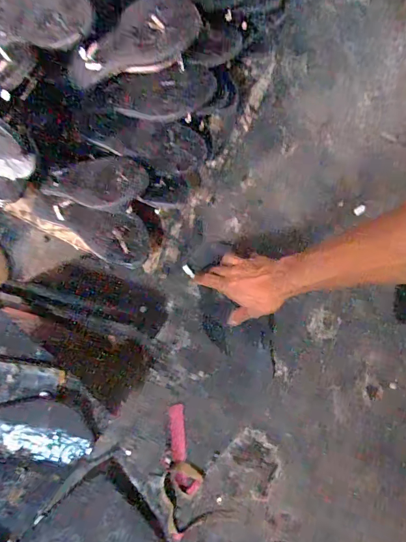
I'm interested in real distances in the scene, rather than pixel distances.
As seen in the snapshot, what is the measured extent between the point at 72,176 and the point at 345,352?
0.569 meters

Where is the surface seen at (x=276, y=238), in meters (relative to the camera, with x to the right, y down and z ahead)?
(0.142, -0.062, 0.745)

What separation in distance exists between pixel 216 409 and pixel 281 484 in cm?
15.7

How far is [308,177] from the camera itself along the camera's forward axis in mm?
763

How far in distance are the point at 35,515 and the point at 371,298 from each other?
670mm

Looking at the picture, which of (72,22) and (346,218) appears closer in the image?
(72,22)

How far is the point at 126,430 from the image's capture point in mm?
650

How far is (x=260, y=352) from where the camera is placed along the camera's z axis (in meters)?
0.689

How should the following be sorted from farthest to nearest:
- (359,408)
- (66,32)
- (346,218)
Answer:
(346,218)
(359,408)
(66,32)

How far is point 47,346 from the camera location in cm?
61.0

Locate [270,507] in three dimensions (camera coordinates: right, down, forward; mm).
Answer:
(112, 388, 633)

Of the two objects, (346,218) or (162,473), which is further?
(346,218)

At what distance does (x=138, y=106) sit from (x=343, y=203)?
0.417 meters

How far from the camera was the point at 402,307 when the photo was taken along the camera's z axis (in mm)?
669

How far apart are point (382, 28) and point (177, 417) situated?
0.873 meters

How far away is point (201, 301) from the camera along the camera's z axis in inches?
27.74

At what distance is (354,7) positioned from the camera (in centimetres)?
79.0

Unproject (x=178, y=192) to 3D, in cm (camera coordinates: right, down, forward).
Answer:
(-4.5, -14.4, 70.8)

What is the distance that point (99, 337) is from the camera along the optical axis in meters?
0.652

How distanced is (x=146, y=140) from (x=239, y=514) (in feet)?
2.121

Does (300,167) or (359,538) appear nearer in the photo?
(359,538)

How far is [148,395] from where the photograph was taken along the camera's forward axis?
25.89 inches

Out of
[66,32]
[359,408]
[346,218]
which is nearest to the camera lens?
[66,32]
